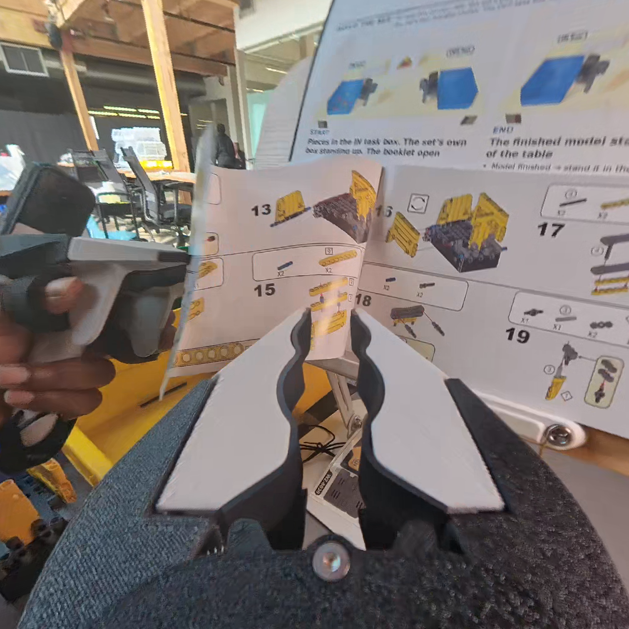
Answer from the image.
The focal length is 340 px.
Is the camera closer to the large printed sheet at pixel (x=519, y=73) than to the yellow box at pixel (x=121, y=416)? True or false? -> True
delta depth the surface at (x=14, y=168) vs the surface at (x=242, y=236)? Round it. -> Roughly 214 cm
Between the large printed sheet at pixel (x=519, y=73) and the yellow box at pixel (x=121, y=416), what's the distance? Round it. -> Roughly 50 cm
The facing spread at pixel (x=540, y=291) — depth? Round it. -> Roughly 17 cm
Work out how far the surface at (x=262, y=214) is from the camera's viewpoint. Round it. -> Roughly 19 cm
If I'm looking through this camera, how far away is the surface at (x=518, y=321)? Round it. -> Roughly 17 cm
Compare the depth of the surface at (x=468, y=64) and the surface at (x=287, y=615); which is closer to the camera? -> The surface at (x=287, y=615)
